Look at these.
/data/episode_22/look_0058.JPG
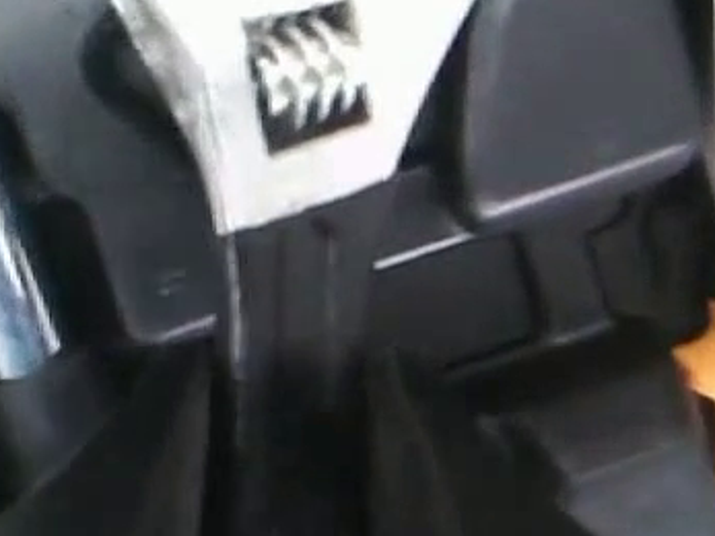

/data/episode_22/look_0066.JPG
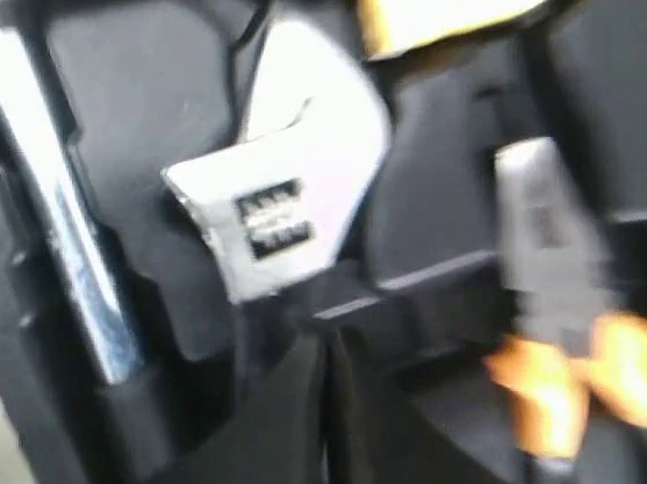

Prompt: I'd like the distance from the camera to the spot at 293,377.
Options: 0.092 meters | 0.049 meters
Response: 0.092 meters

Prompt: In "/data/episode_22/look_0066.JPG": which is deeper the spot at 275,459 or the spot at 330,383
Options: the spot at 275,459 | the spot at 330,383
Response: the spot at 330,383

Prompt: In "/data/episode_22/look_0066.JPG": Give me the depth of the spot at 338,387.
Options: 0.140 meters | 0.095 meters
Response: 0.095 meters

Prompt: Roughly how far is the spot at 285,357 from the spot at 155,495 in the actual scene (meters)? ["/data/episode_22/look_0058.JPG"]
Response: 0.030 meters.

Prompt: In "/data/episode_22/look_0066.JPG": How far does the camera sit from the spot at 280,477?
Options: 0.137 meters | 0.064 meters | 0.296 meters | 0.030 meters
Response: 0.064 meters

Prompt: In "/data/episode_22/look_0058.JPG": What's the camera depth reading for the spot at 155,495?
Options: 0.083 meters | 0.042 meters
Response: 0.083 meters

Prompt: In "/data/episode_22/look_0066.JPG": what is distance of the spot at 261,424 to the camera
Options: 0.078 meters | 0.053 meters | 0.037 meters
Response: 0.078 meters

